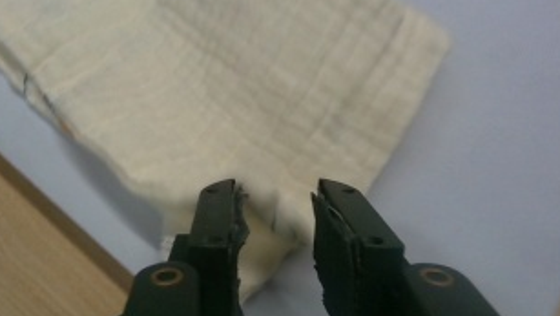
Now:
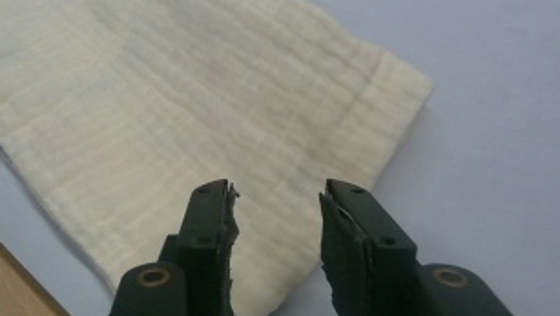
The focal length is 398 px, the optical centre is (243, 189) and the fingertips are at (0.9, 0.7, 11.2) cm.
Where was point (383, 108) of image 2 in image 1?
[411, 60]
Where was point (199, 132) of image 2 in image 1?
[228, 79]
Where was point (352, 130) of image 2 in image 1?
[382, 81]
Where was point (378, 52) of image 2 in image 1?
[403, 6]
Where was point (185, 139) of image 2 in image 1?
[216, 90]
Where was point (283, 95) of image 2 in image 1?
[314, 40]
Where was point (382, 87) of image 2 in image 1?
[409, 39]
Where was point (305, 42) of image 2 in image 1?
out of view
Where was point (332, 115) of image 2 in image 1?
[364, 65]
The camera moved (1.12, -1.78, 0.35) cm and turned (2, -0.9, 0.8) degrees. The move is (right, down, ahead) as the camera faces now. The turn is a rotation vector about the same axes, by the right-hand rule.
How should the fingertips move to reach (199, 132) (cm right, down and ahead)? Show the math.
In image 1: (228, 79)
Lens distortion: small
With the camera's turn undone = (228, 79) rotated by (-2, 0.9, -0.8) degrees = (233, 94)
Parallax in y = 94 - 132 = -38 px
Pixels from centre = 94 - 189 = -95 px
Depth = (focal length × move down - pixels from centre × move ahead) / parallax = (398 × (-1.78) - (-95) × 0.35) / (-38) = (-708.44 - (-33.25)) / (-38) = -675.19 / (-38) = 17.8 cm
Right of the camera = (x - centre x) × depth / focal length = (199 - 243) × 17.8 / 398 = -2.0 cm
Down from the camera = (y - centre y) × depth / focal length = (132 - 189) × 17.8 / 398 = -2.5 cm
Offset = (right, down, depth) - fingertips = (-2.0, -2.5, 17.8) - (0.9, 0.7, 11.2) = (-2.9, -3.2, 6.6) cm
Would the fingertips close on that exact spot? no
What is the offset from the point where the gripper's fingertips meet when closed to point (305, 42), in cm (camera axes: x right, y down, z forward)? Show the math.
In image 1: out of view, so can't triangulate
Depth by eye ≈ 17.7 cm
Right of the camera = (x - centre x) × depth / focal length = (305 - 243) × 17.7 / 398 = 2.8 cm
Down from the camera = (y - centre y) × depth / focal length = (42 - 189) × 17.7 / 398 = -6.5 cm
Offset = (right, down, depth) - fingertips = (2.8, -6.5, 17.7) - (0.9, 0.7, 11.2) = (1.9, -7.2, 6.5) cm
Would the fingertips close on that exact spot? no
